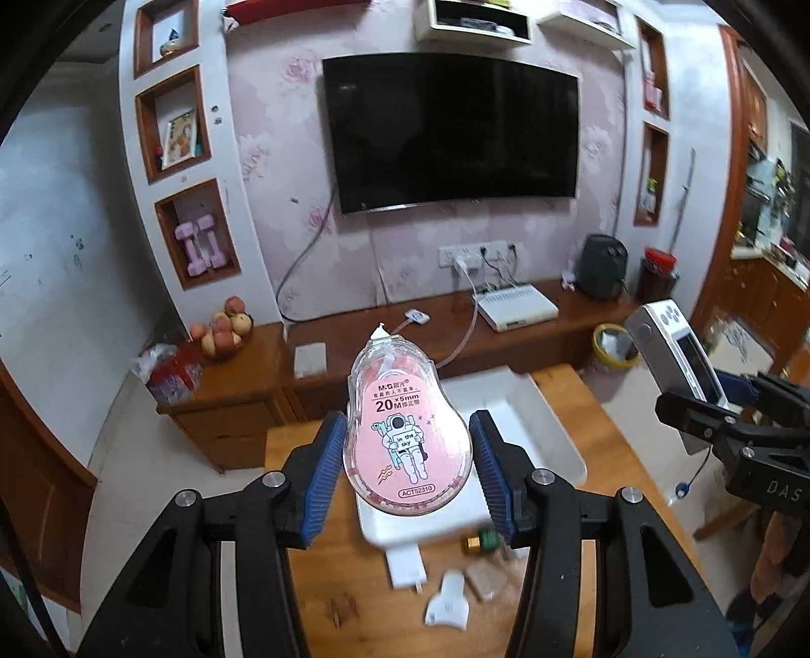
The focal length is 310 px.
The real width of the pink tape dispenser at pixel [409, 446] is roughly 4.0 centimeters.
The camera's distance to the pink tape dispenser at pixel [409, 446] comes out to 9.8 centimeters.
